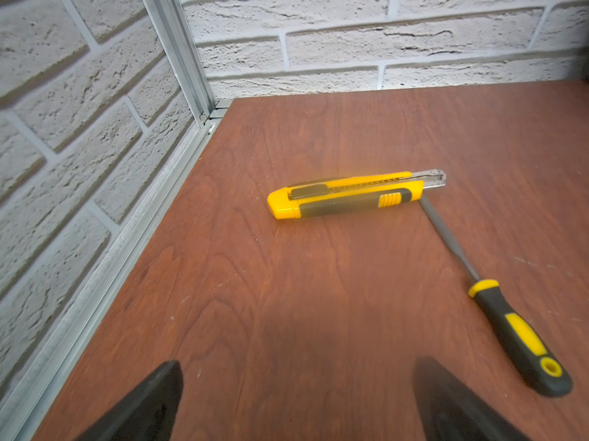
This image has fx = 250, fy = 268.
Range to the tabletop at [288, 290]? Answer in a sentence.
From where the picture was taken, the tabletop at [288, 290] is about 19.0 cm away.
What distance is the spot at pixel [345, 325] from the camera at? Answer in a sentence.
The distance from the camera to the spot at pixel [345, 325] is 16.7 cm.
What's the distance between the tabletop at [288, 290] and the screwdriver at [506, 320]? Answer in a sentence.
The tabletop at [288, 290] and the screwdriver at [506, 320] are 13.8 cm apart.
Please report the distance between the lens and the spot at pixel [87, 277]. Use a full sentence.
The distance from the camera to the spot at pixel [87, 277] comes out to 25.9 cm.
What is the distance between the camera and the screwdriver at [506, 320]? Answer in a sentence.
From the lens, the screwdriver at [506, 320] is about 14.0 cm away.
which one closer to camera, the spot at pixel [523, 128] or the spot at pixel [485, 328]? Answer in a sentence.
Of the spot at pixel [523, 128] and the spot at pixel [485, 328], nearest the camera position is the spot at pixel [485, 328].
